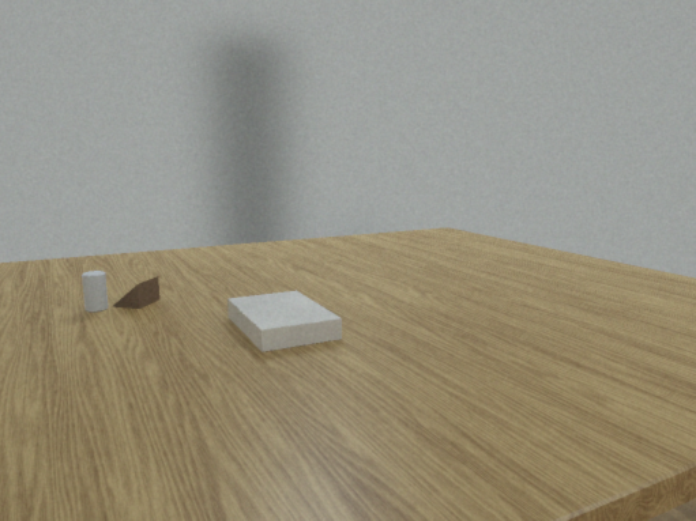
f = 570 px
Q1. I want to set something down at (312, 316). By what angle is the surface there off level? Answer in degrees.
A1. 2

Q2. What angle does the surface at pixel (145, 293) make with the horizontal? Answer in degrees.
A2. 90

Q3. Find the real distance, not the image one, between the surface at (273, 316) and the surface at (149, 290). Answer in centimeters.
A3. 23

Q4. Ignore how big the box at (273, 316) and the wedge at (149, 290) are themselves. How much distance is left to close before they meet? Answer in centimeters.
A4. 13

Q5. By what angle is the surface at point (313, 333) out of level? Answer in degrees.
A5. 90

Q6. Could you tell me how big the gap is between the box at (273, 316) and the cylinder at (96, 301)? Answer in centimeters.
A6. 17

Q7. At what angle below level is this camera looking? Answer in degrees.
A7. 11

